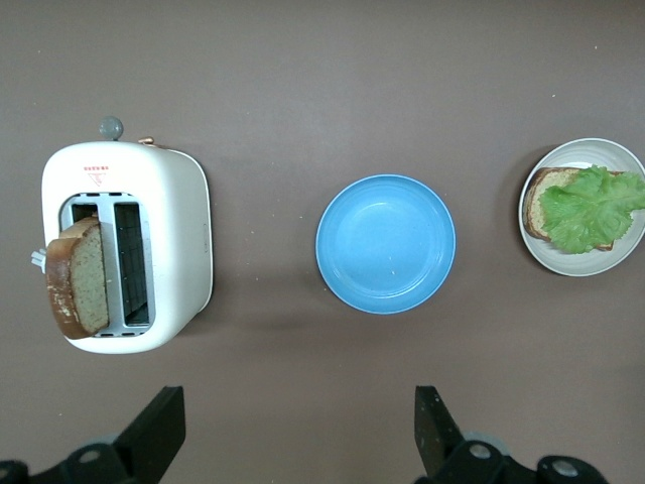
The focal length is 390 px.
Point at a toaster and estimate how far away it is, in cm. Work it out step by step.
Position in the image: (144, 189)
Edge pixels: (121, 141), (135, 352)
Span in the image = √((135 − 121)² + (352 − 141)²) = 211 px
True span ≈ 21.9 cm
Distance = focal length × true span ÷ span in the image = 390 × 21.9 ÷ 211 = 40.5 cm
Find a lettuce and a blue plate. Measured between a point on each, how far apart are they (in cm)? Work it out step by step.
Lettuce: at (588, 212), depth ≈ 54.2 cm
Blue plate: at (386, 237), depth ≈ 56.6 cm
Gap across the image ≈ 28.2 cm
Depth gap = 56.6 − 54.2 = 2.4 cm
Distance = √(gap across the image² + depth gap²) = √(28.2² + 2.4²) = 28.3 cm
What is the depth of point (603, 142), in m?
0.549
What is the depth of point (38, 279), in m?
0.555
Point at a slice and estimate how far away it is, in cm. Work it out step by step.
Position in the image: (75, 274)
Edge pixels: (70, 227), (81, 337)
Span in the image = √((81 − 70)² + (337 − 227)²) = 111 px
True span ≈ 10.4 cm
Distance = focal length × true span ÷ span in the image = 390 × 10.4 ÷ 111 = 36.5 cm
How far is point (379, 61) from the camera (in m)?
0.536
